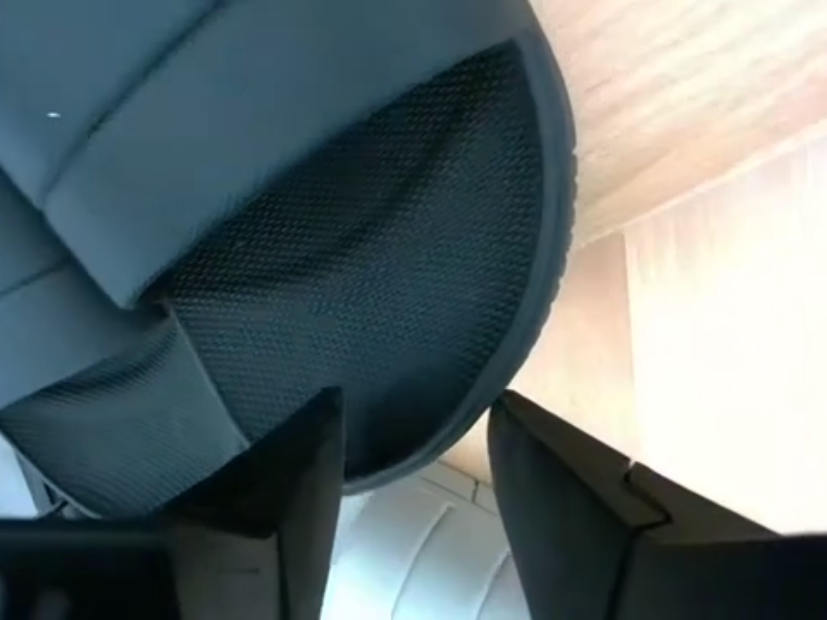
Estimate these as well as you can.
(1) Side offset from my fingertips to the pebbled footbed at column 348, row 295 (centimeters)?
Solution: left by 1.5 cm
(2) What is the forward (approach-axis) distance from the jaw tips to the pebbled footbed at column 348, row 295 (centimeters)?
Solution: approximately 2.3 cm
